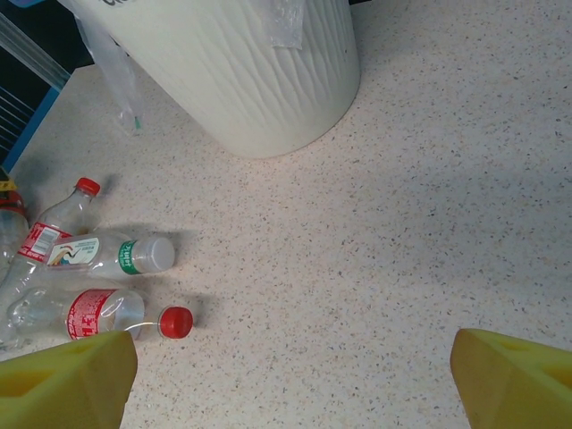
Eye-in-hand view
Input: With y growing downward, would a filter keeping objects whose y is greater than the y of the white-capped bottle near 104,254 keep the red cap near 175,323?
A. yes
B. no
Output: A
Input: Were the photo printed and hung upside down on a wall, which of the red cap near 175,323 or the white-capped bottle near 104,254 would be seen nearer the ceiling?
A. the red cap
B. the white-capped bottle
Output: A
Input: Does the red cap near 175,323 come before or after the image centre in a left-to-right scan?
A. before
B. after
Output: A
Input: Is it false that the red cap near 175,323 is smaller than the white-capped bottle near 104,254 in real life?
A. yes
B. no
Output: B
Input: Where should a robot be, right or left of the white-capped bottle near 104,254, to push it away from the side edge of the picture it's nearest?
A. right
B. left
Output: B
